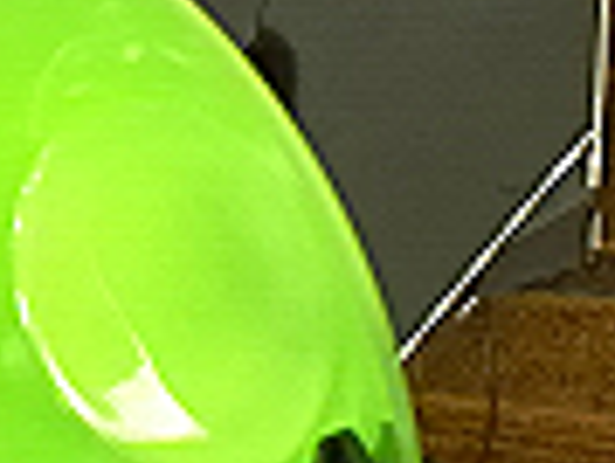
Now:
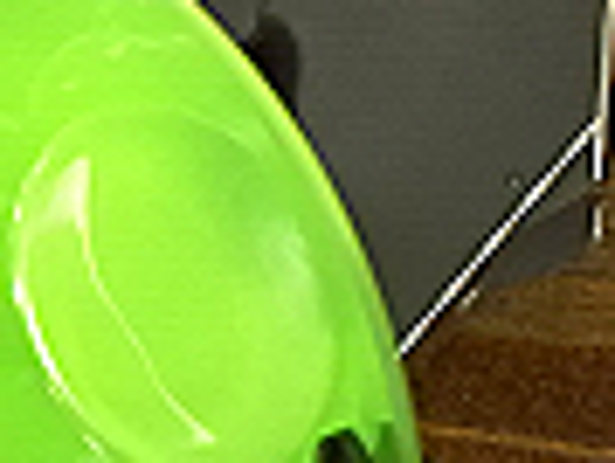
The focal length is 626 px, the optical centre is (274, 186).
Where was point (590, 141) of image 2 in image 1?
[586, 150]
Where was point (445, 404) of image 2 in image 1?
[444, 412]
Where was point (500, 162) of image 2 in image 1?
[496, 169]
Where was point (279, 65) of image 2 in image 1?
[279, 67]
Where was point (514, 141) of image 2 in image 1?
[510, 148]
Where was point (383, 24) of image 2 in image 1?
[381, 32]
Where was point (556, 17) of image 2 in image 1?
[551, 26]
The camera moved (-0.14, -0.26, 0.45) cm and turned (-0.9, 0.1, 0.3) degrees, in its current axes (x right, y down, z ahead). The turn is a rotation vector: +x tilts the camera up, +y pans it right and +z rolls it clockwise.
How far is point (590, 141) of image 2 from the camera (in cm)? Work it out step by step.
Same point in image 1: (586, 150)
Lens distortion: small
With the camera's turn undone = (586, 150) rotated by (0.9, -0.1, -0.3) degrees = (585, 139)
Parallax in x = 585 − 590 = -5 px, too small to triangulate
Depth ≈ 37.5 cm
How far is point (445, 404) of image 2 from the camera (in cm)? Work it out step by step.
Same point in image 1: (444, 412)
Lens distortion: small
With the camera's turn undone = (444, 412) rotated by (0.9, -0.1, -0.3) degrees = (443, 400)
Parallax in y = 400 − 404 = -4 px, too small to triangulate
Depth ≈ 69.5 cm
